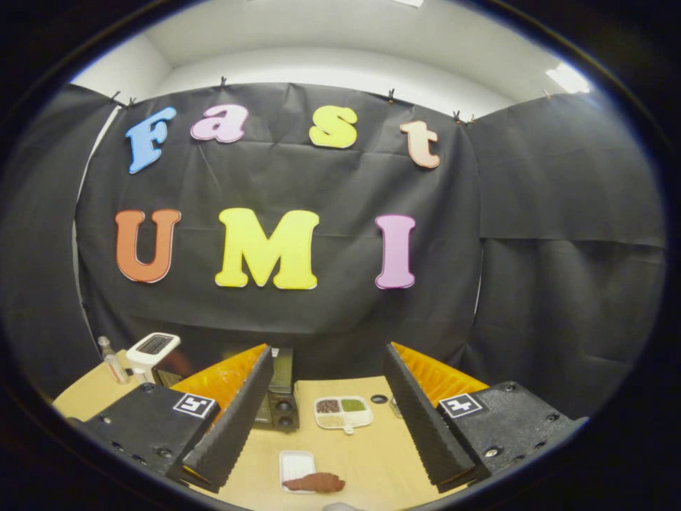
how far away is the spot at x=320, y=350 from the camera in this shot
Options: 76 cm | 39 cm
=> 76 cm
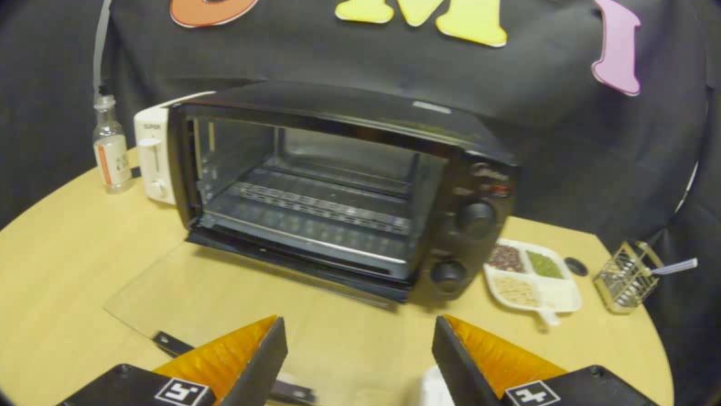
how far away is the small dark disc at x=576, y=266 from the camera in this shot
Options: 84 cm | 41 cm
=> 41 cm
